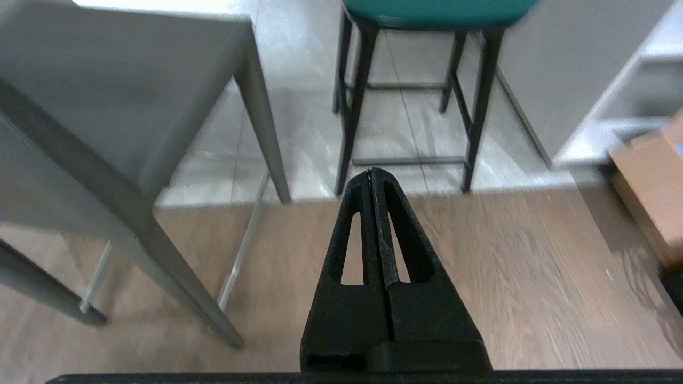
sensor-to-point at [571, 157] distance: 1009 mm
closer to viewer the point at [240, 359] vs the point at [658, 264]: the point at [240, 359]
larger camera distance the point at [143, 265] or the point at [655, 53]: the point at [655, 53]
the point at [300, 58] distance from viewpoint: 1475 mm
